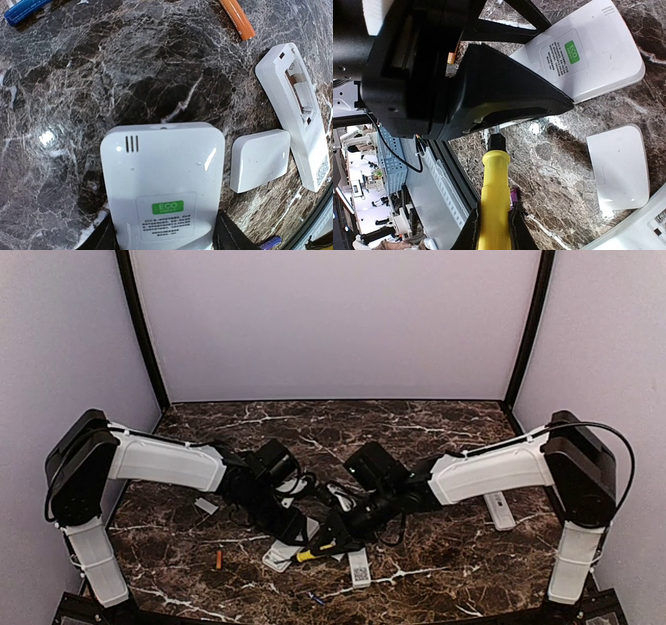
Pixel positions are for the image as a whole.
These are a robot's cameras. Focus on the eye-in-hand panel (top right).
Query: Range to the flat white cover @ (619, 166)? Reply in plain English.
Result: Relative to the camera, the flat white cover @ (619, 166) sits at a depth of 8.8 cm.
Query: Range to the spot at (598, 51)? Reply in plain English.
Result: Relative to the camera, the spot at (598, 51) sits at a depth of 7.8 cm.
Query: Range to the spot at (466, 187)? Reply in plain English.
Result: Relative to the camera, the spot at (466, 187) sits at a depth of 25.6 cm.
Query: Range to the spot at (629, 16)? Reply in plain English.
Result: Relative to the camera, the spot at (629, 16) sits at a depth of 7.6 cm.
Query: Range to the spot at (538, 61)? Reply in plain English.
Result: Relative to the camera, the spot at (538, 61) sits at a depth of 11.4 cm.
